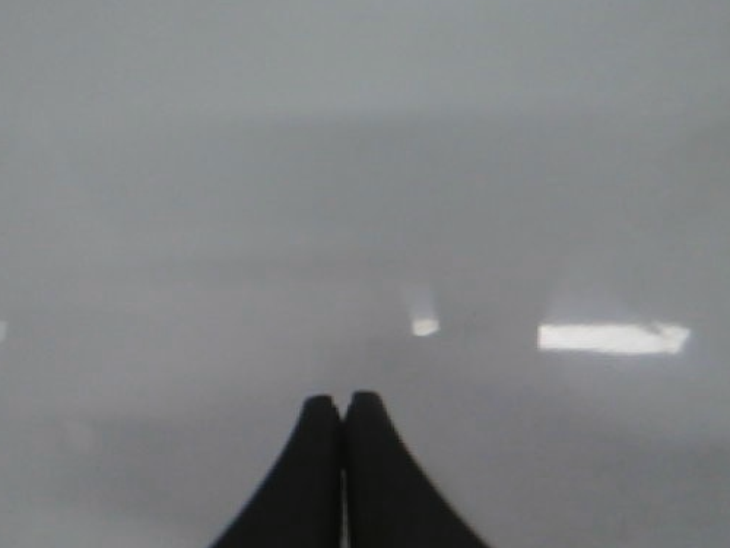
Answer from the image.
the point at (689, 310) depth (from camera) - 16.3 cm.
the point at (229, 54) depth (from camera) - 17.9 cm.
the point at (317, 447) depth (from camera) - 9.4 cm.
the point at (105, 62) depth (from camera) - 18.4 cm.
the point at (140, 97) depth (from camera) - 18.3 cm.
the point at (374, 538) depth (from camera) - 7.5 cm.
